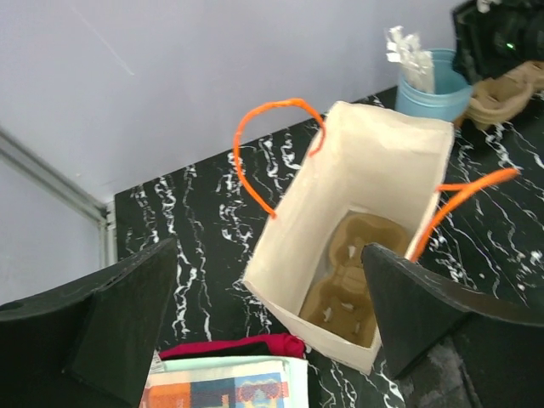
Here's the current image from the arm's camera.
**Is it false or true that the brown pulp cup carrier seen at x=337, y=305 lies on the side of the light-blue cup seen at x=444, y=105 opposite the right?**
True

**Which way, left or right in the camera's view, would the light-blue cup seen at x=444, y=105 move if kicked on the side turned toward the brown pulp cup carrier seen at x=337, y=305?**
Right

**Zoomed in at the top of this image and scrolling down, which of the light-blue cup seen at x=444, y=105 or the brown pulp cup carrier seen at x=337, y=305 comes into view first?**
The light-blue cup

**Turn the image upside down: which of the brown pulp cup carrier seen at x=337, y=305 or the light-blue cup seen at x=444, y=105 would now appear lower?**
The light-blue cup

